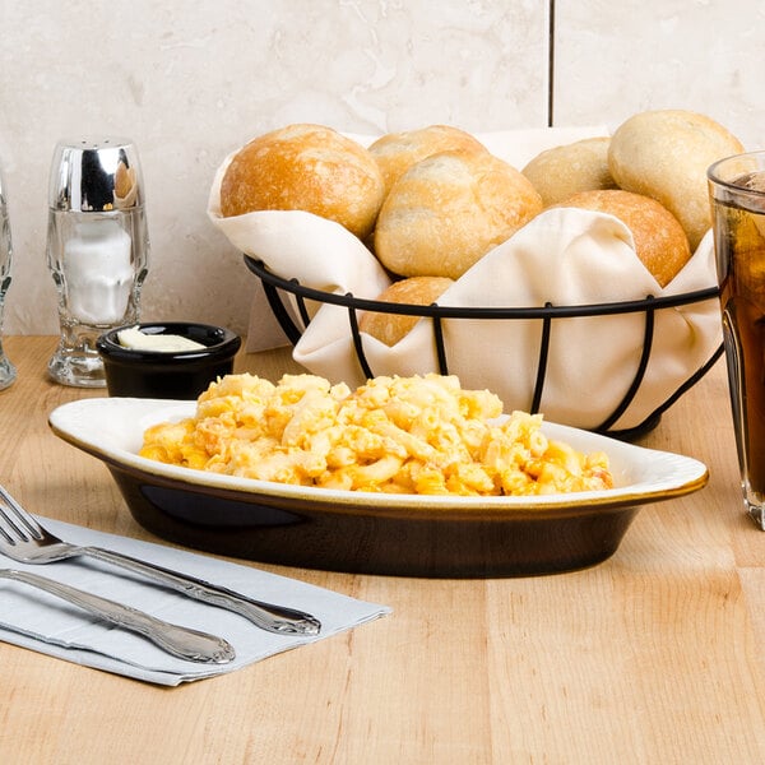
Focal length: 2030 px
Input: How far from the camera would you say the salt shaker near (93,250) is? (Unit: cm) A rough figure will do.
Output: 99 cm.
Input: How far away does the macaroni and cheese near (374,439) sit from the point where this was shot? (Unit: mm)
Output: 726 mm.
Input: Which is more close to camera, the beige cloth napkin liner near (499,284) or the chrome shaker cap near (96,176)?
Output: The beige cloth napkin liner.
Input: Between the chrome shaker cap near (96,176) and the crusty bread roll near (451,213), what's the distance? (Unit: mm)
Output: 202 mm.
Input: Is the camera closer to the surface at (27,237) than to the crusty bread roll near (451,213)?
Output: No.
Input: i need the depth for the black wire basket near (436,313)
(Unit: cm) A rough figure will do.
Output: 82 cm.
